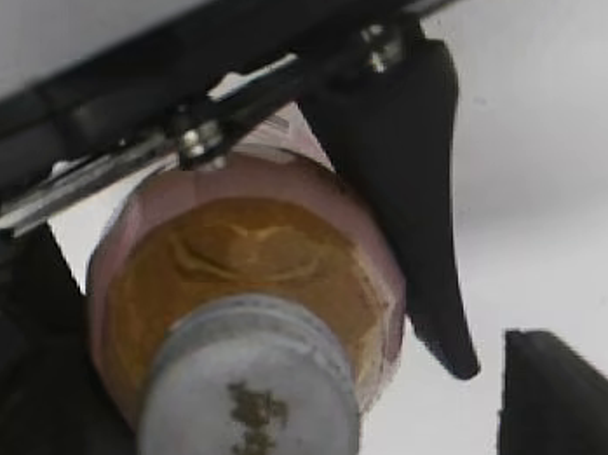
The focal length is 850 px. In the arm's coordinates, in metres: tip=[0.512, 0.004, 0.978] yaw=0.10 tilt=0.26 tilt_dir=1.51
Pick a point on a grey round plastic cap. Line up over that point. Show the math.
Grey round plastic cap: at (246, 440)
Going straight down, the gripper lands at: (299, 402)
Offset right in the picture ≈ -0.008 m
Offset up in the picture ≈ 0.002 m
Picture right, in the arm's axes = (cos(yaw), sin(yaw)) = (cos(0.10), sin(0.10)) = (0.995, 0.100)
Picture up, in the arm's axes = (-sin(yaw), cos(yaw)) = (-0.100, 0.995)
Move = offset right × picture right + offset up × picture up = -0.008 × (0.995, 0.100) + 0.002 × (-0.100, 0.995) = (-0.008, 0.001) m
Target = tip + move = (0.512, 0.004) + (-0.008, 0.001) = (0.504, 0.005) m
Length of the move = √((-0.008)² + 0.001²) = 0.008 m
Lined up already (within 0.02 m)? 0.008 < 0.02, so yes
